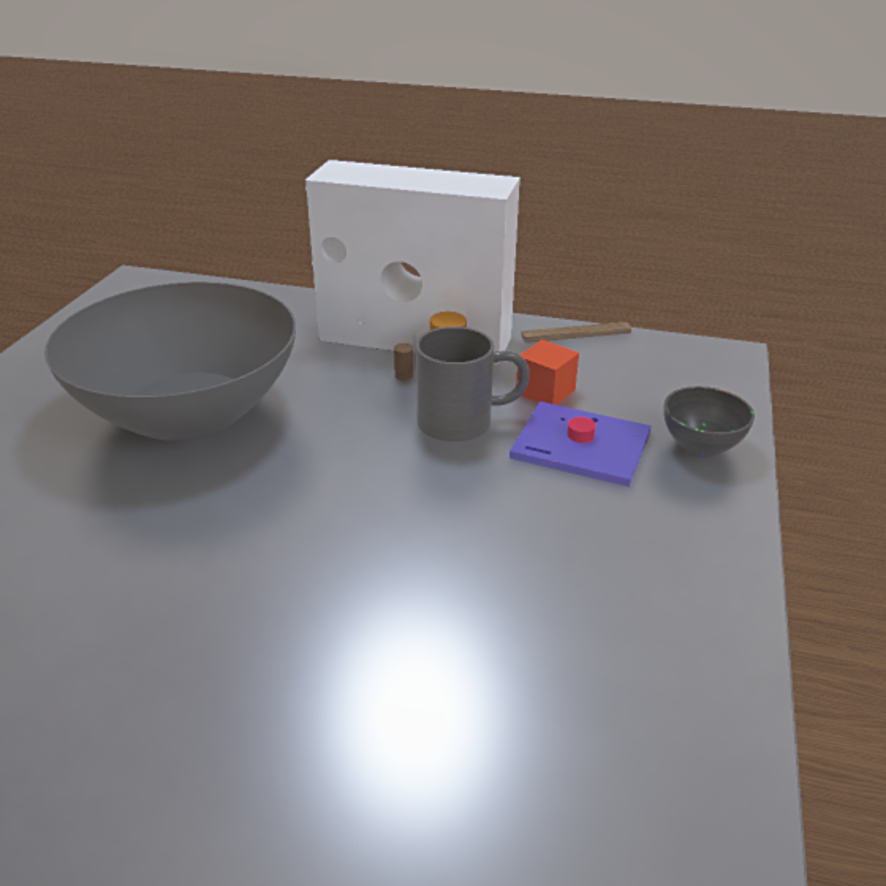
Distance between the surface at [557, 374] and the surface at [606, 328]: 179 mm
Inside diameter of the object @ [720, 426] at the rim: 76 mm
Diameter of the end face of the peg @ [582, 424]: 26 mm
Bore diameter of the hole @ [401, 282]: 47 mm
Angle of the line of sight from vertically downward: 55 degrees
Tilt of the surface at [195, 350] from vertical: 43 degrees
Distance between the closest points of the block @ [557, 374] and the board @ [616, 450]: 5 mm
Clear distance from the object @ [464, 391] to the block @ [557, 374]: 27 mm
